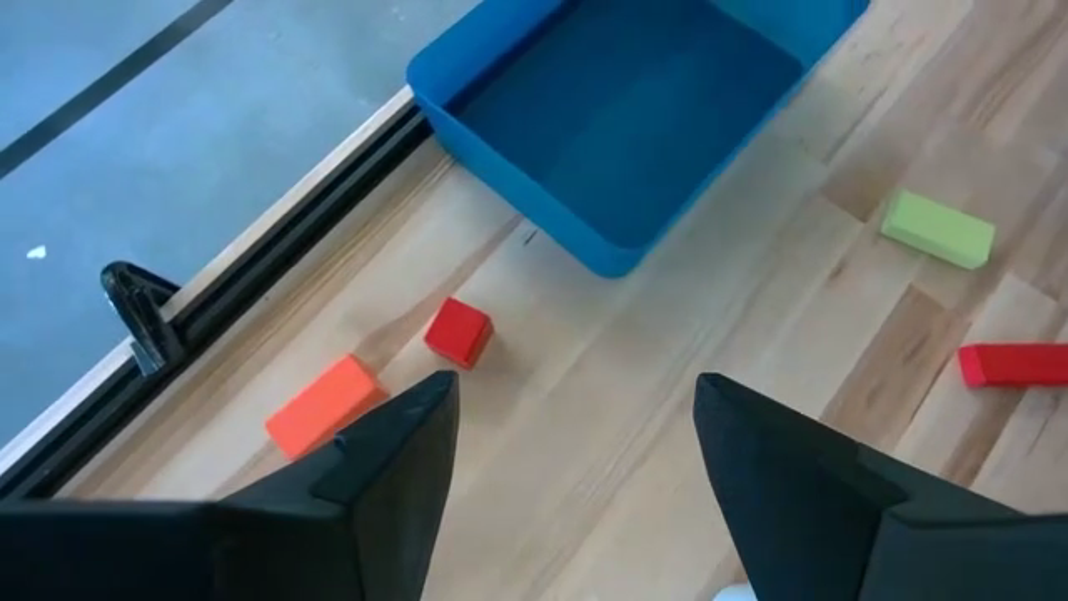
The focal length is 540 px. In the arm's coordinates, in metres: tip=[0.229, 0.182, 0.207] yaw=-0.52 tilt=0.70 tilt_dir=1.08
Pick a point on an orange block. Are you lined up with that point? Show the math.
Orange block: pixel (346, 393)
Where the gripper would land if lowered vertically: (565, 466)
Offset right in the image ≈ -0.122 m
Offset up in the image ≈ 0.038 m
Image right, in the arm's axes = (cos(yaw), sin(yaw)) = (cos(-0.52), sin(-0.52)) = (0.868, -0.497)
Image up, in the arm's axes = (-sin(yaw), cos(yaw)) = (0.497, 0.868)
Move = offset right · image right + offset up · image up = -0.122 · (0.868, -0.497) + 0.038 · (0.497, 0.868) = (-0.087, 0.094) m
Target = tip + move = (0.229, 0.182) + (-0.087, 0.094) = (0.142, 0.276) m
Distance to move = √((-0.087)² + 0.094²) = 0.128 m
Lined up (within 0.02 m)? 0.128 ≥ 0.02, so no
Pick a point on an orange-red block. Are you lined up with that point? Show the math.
Orange-red block: pixel (1007, 366)
Where the gripper would land if lowered vertically: (565, 466)
Offset right in the image ≈ 0.263 m
Offset up in the image ≈ 0.055 m
Image right, in the arm's axes = (cos(yaw), sin(yaw)) = (cos(-0.52), sin(-0.52)) = (0.868, -0.497)
Image up, in the arm's axes = (-sin(yaw), cos(yaw)) = (0.497, 0.868)
Move = offset right · image right + offset up · image up = 0.263 · (0.868, -0.497) + 0.055 · (0.497, 0.868) = (0.256, -0.083) m
Target = tip + move = (0.229, 0.182) + (0.256, -0.083) = (0.485, 0.099) m
Distance to move = √(0.256² + (-0.083)²) = 0.269 m
Lined up (within 0.02 m)? 0.269 ≥ 0.02, so no
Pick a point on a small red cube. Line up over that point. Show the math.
Small red cube: pixel (461, 328)
Where the gripper would land if lowered vertically: (565, 466)
Offset right in the image ≈ -0.059 m
Offset up in the image ≈ 0.075 m
Image right, in the arm's axes = (cos(yaw), sin(yaw)) = (cos(-0.52), sin(-0.52)) = (0.868, -0.497)
Image up, in the arm's axes = (-sin(yaw), cos(yaw)) = (0.497, 0.868)
Move = offset right · image right + offset up · image up = -0.059 · (0.868, -0.497) + 0.075 · (0.497, 0.868) = (-0.014, 0.094) m
Target = tip + move = (0.229, 0.182) + (-0.014, 0.094) = (0.215, 0.276) m
Distance to move = √((-0.014)² + 0.094²) = 0.095 m
Already lined up (within 0.02 m)? 0.095 ≥ 0.02, so no
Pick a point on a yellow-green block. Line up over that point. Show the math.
Yellow-green block: pixel (928, 226)
Where the gripper would land if lowered vertically: (565, 466)
Offset right in the image ≈ 0.238 m
Offset up in the image ≈ 0.148 m
Image right, in the arm's axes = (cos(yaw), sin(yaw)) = (cos(-0.52), sin(-0.52)) = (0.868, -0.497)
Image up, in the arm's axes = (-sin(yaw), cos(yaw)) = (0.497, 0.868)
Move = offset right · image right + offset up · image up = 0.238 · (0.868, -0.497) + 0.148 · (0.497, 0.868) = (0.280, 0.010) m
Target = tip + move = (0.229, 0.182) + (0.280, 0.010) = (0.509, 0.192) m
Distance to move = √(0.280² + 0.010²) = 0.280 m
Already lined up (within 0.02 m)? 0.280 ≥ 0.02, so no
